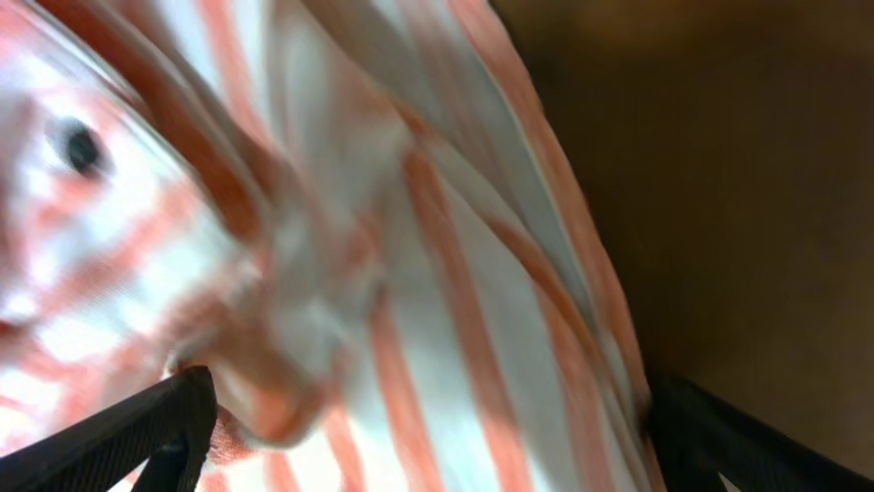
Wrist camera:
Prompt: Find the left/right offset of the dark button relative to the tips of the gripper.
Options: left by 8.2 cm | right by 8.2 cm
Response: left by 8.2 cm

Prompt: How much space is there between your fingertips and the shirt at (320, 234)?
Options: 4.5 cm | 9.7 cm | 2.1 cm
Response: 4.5 cm

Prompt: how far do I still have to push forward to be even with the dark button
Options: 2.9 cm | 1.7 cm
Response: 2.9 cm

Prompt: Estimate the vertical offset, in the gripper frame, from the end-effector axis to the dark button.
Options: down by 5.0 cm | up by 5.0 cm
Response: up by 5.0 cm

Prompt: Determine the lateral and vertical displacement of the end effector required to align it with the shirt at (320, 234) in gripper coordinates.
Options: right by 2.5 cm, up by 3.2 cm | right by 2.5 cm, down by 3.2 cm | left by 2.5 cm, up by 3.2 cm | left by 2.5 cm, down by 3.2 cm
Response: left by 2.5 cm, up by 3.2 cm

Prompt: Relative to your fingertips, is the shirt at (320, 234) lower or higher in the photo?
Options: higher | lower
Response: higher

